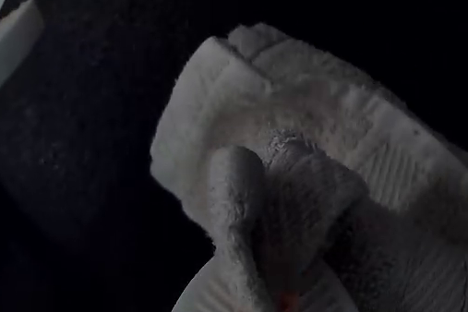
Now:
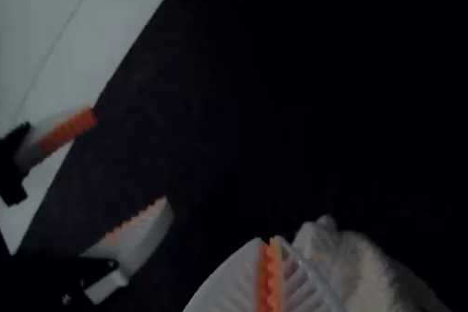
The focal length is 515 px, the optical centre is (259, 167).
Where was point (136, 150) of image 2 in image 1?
[47, 9]
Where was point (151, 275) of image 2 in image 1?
[58, 143]
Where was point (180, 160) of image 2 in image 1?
[89, 5]
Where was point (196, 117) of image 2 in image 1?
out of view
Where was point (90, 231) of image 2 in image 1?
[3, 110]
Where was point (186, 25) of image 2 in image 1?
out of view
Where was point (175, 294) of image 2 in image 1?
[82, 160]
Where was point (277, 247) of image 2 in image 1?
moved
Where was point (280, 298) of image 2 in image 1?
moved
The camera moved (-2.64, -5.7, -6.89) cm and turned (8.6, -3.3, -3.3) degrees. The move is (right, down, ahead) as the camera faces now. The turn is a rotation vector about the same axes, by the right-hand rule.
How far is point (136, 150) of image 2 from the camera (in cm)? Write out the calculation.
Same point in image 1: (47, 9)
Lens distortion: too large to triangulate
Estimated depth ≈ 41.3 cm
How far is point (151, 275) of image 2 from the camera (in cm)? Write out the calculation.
Same point in image 1: (58, 143)
Lens distortion: too large to triangulate
Estimated depth ≈ 36.6 cm
